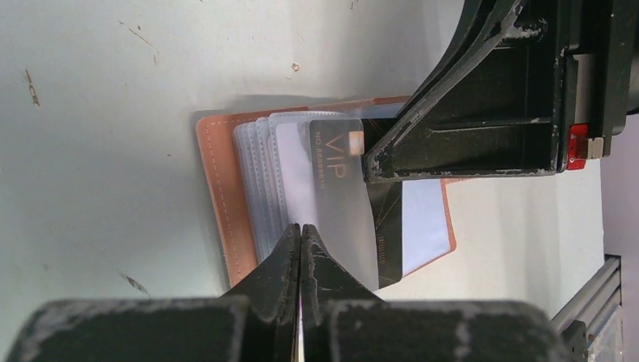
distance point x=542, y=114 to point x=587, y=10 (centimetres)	4.4
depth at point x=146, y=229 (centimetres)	13.3
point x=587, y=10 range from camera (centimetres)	15.5
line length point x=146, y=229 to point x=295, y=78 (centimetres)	9.6
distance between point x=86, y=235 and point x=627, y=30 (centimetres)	21.5
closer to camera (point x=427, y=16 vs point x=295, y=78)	point x=295, y=78
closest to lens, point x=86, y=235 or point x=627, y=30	point x=86, y=235
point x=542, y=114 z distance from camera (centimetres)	15.8
